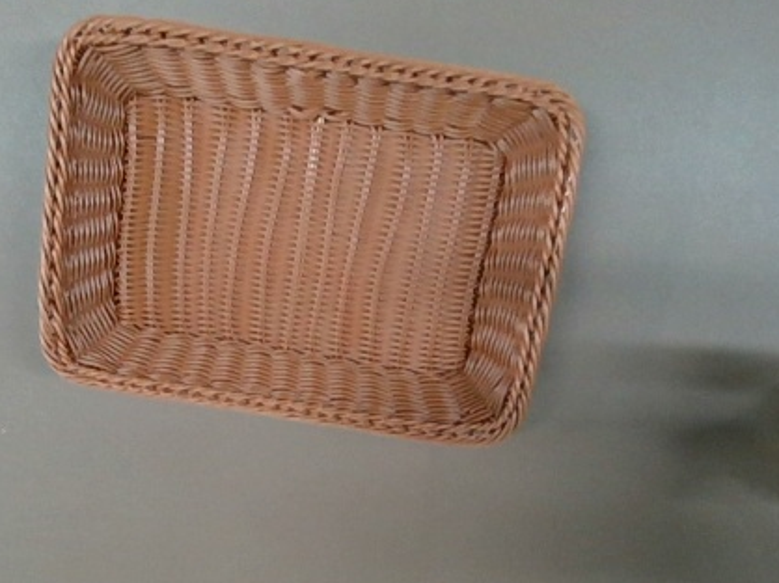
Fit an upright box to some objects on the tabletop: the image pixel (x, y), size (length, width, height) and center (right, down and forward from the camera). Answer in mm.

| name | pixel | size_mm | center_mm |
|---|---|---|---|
| brown wicker basket | [282, 228] | [340, 244, 59] | [-62, -37, 511] |

